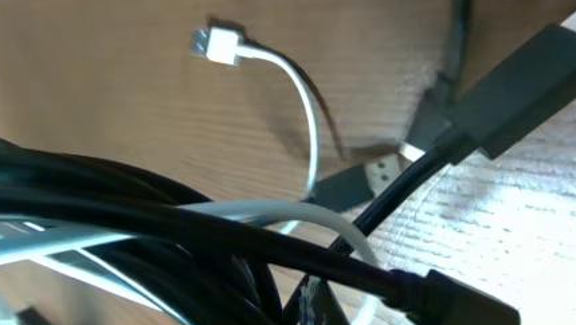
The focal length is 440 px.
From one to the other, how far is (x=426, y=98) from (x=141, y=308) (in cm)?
29.2

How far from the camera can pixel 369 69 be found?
0.160 m

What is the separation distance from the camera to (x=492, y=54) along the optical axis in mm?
134

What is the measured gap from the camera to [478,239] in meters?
0.152

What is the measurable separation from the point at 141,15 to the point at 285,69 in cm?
10.4

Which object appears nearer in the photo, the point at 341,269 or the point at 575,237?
the point at 341,269

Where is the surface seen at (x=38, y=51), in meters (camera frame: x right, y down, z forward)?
(-0.200, -0.089, 0.337)

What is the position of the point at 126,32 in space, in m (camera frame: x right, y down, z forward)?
(-0.094, -0.076, 0.250)

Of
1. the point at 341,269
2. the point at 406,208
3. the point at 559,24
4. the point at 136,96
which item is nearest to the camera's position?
the point at 341,269

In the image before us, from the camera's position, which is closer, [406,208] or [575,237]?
[575,237]

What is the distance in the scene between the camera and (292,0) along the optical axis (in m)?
0.173

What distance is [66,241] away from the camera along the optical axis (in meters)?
0.076

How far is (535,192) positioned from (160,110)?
0.193 metres

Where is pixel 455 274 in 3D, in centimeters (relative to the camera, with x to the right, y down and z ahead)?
(6.1, 4.1, 16.1)

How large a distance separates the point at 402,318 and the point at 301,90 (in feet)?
0.338

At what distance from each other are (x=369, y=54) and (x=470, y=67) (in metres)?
0.035

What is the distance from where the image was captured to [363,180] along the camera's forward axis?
0.573ft

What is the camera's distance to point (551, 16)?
12.2cm

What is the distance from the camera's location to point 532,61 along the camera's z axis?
0.383 feet

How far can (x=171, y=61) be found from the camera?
0.232m

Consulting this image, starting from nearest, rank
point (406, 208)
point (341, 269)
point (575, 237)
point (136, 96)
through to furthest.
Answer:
point (341, 269) → point (575, 237) → point (406, 208) → point (136, 96)

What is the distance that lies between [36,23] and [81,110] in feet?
0.260

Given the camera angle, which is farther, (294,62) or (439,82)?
(294,62)
